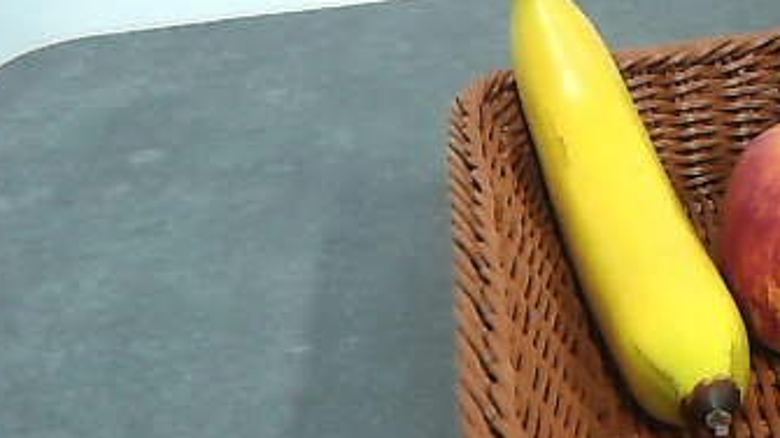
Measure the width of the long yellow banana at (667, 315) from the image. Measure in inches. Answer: I'd say 1.5 in.
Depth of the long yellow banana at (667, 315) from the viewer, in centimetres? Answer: 27.5 cm from the camera.
